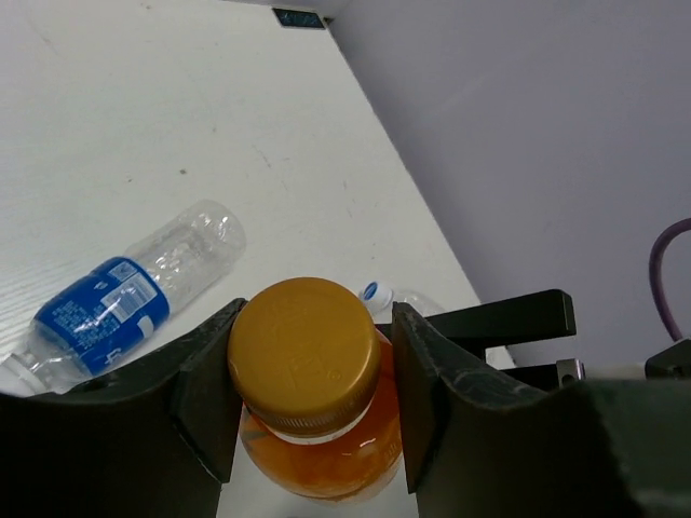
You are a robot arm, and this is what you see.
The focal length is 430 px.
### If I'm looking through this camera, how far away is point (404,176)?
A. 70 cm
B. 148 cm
A.

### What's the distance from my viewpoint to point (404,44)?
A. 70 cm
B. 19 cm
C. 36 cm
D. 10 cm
A.

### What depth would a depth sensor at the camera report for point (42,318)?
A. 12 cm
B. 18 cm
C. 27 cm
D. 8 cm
C.

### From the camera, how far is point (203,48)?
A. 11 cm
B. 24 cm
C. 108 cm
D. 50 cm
D.

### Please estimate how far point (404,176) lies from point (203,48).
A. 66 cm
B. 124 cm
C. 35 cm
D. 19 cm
C.

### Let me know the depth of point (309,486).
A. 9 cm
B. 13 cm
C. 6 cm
B.

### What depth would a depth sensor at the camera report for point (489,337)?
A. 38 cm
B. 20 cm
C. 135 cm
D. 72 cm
B.

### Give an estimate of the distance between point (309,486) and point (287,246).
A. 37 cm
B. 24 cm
A.

